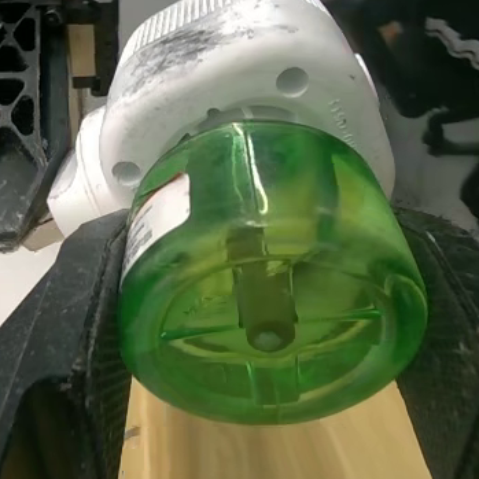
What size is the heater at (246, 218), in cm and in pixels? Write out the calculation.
Physical size ≈ 7.8 cm
Opposite edges: (147, 19), (342, 409)
Size in pixels = sqrt((342 - 147)^2 + (409 - 19)^2) = 436 px
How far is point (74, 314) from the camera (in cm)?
6.6
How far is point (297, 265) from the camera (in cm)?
6.5
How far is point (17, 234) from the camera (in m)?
0.112
